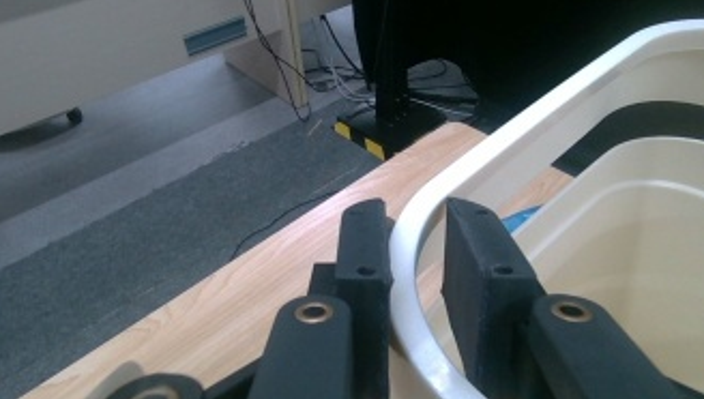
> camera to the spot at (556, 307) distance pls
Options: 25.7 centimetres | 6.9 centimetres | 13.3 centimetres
6.9 centimetres
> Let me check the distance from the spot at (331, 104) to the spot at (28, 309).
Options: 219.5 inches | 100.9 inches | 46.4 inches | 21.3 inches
46.4 inches
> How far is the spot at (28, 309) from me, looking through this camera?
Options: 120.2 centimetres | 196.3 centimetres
120.2 centimetres
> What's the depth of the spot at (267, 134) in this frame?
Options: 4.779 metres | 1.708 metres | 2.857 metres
1.708 metres
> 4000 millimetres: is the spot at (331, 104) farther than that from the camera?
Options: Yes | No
No
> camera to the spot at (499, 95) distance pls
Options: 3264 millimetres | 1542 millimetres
1542 millimetres
